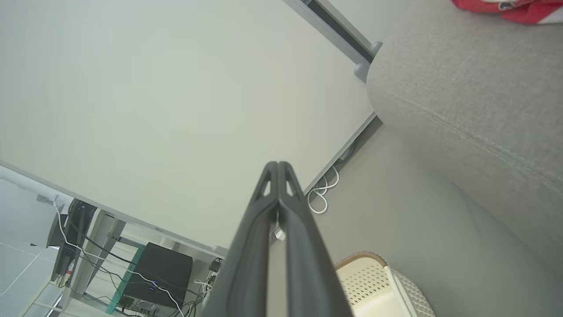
Query: how far apart pixel (376,82) and pixel (307,131)
(Unit: millimetres) Answer in a sentence.
Result: A string stretched from pixel (376,82) to pixel (307,131) would measure 410 mm.
Query: How far does the seat seen at (475,101) lie from the point of view of this shot in millimetres? Answer in a sentence.
Result: The seat seen at (475,101) has a depth from the camera of 195 mm.
